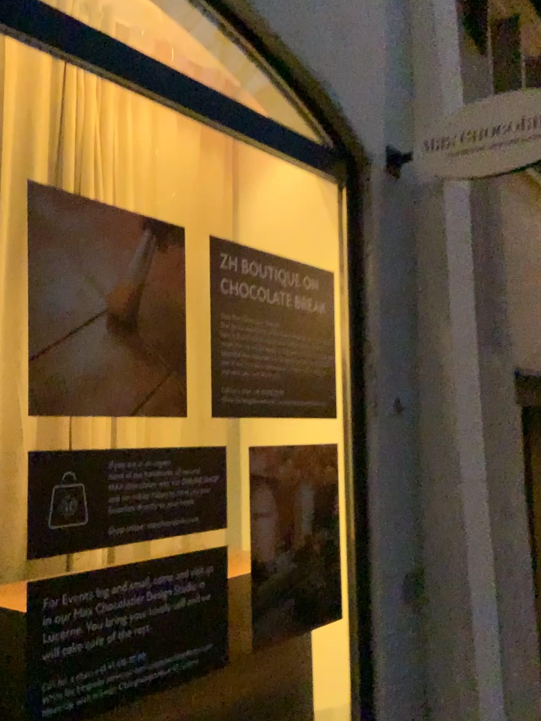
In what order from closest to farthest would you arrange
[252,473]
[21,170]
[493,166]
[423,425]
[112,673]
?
[112,673] → [252,473] → [21,170] → [493,166] → [423,425]

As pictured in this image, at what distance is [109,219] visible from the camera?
185 cm

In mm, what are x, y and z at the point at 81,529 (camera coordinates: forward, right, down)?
(1703, -436, 391)

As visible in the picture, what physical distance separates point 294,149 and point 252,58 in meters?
0.31

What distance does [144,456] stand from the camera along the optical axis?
1.88 meters

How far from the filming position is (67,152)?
8.31 ft

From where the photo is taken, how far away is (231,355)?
2176 mm

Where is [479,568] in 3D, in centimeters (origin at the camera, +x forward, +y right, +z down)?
(291, 82, 82)

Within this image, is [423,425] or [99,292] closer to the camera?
[99,292]

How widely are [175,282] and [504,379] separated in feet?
5.87

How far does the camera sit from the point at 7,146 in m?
2.20

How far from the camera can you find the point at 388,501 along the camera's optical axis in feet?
8.94

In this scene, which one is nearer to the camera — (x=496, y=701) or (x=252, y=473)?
(x=252, y=473)

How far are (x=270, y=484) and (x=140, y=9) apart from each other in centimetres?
165

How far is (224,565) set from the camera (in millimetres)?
2075

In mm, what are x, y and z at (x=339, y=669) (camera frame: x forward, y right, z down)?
(2715, 256, 1139)

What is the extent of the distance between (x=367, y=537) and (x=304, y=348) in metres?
0.73

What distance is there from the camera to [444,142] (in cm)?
274

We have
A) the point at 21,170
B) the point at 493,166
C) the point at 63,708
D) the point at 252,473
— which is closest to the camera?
the point at 63,708

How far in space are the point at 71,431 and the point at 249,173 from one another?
5.35 feet

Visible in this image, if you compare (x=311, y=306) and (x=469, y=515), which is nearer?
(x=311, y=306)

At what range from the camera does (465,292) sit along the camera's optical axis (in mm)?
3063

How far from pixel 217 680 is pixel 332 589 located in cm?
57
